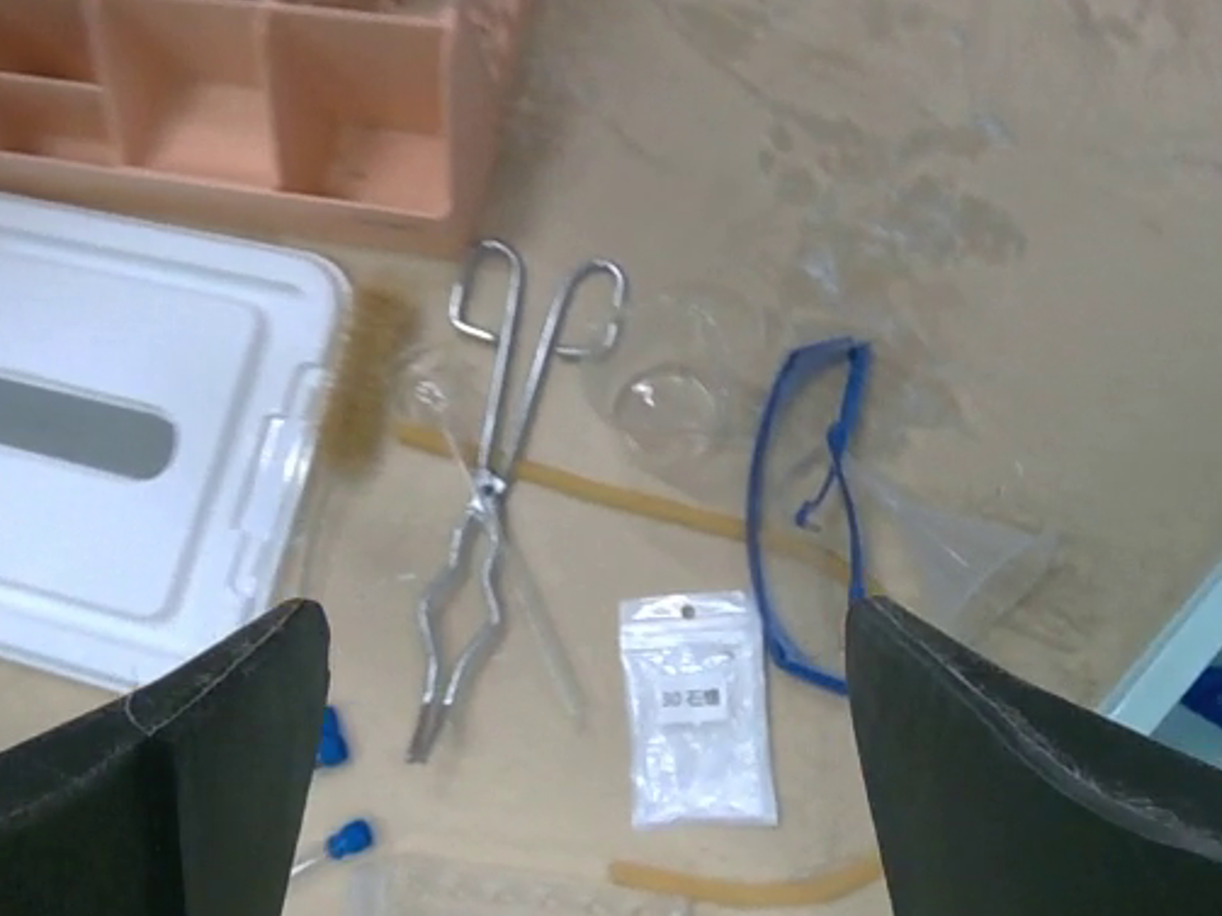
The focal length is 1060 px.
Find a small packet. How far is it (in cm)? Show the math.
Position in the image: (696, 705)
Opposite edges: (689, 594), (705, 822)
Size in pixels = √((705 − 689)² + (822 − 594)²) = 229 px
Physical size ≈ 9.3 cm
Distance from the camera = focal length × physical size ÷ size in pixels = 1060 × 9.3 ÷ 229 = 43.0 cm
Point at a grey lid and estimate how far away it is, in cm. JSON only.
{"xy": [8, 458], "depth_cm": 49.1}
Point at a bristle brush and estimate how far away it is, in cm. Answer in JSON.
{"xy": [375, 375], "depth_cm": 48.9}
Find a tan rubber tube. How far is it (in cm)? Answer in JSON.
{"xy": [749, 892], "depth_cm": 42.0}
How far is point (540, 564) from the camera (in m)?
0.46
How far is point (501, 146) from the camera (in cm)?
50.7
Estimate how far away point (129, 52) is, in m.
0.48
